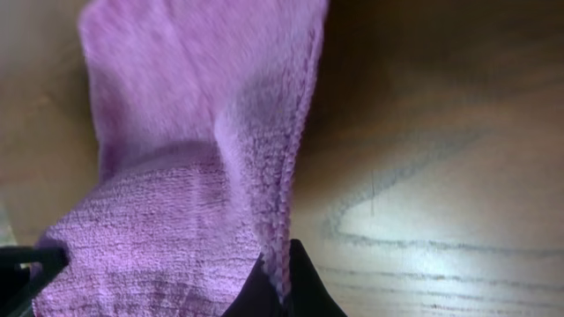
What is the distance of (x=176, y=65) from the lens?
231mm

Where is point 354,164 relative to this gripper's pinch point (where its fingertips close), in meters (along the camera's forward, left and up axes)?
(0.081, -0.047, 0.031)

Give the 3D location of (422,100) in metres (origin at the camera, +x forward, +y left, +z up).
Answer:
(0.148, -0.074, 0.029)

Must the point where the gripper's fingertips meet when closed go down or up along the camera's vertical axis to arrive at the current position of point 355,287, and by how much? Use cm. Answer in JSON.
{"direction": "down", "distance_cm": 5.5}

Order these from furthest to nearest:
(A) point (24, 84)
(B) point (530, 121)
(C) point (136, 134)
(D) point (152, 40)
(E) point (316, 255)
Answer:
(A) point (24, 84) → (C) point (136, 134) → (D) point (152, 40) → (E) point (316, 255) → (B) point (530, 121)

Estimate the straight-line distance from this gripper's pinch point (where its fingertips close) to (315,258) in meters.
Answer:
0.124

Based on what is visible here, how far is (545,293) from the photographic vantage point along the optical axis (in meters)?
0.137

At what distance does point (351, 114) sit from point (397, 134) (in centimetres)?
2.9

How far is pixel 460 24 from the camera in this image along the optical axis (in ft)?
0.433

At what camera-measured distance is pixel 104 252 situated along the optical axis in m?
0.223

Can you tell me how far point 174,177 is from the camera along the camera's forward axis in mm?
219

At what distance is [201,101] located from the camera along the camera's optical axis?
0.733 ft

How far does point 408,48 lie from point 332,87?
1.79 inches

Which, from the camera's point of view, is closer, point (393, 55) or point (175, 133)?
point (393, 55)

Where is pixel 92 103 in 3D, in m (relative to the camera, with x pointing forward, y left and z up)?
(0.312, 0.205, 0.059)

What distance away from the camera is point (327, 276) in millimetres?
206

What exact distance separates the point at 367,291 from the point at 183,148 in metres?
0.174

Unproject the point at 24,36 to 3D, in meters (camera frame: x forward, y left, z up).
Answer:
(0.401, 0.360, 0.171)

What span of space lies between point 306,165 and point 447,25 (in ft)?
0.362

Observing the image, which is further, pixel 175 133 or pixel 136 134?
pixel 136 134

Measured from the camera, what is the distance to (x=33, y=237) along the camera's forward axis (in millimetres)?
613

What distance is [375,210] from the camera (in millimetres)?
175

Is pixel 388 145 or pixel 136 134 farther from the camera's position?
pixel 136 134

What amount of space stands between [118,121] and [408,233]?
11.10 inches

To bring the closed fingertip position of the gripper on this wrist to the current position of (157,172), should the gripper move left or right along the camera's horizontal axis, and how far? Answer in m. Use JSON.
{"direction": "left", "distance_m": 0.098}

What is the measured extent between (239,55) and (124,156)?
0.559 ft

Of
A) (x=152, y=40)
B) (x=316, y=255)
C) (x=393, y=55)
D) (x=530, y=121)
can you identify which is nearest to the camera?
(x=530, y=121)
